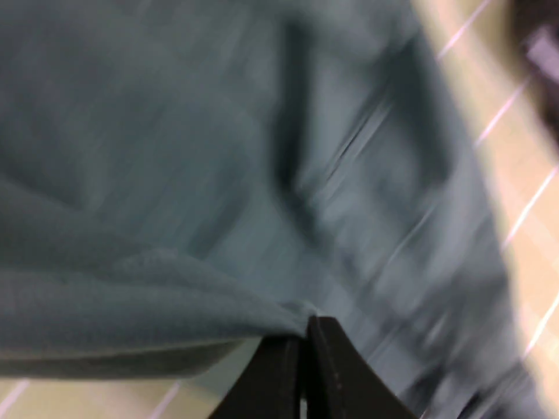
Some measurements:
- What's the camera's distance to the point at (404, 254), in mm? Just the number.
= 270
- I need to know: is the point at (403, 339) nearer the camera than the point at (57, 223) is? (Y/N)
= N.
- How far into the scene is the point at (69, 60), counting from the camera, in mm? Just the number.
= 224
- Report the depth value at the point at (350, 289). [mm] Just the number.
= 260
- What is the distance between the camera and the point at (406, 252), in mm? Just the number.
= 270
- The point at (530, 87): less than 100 millimetres from camera? (Y/N)
= N.
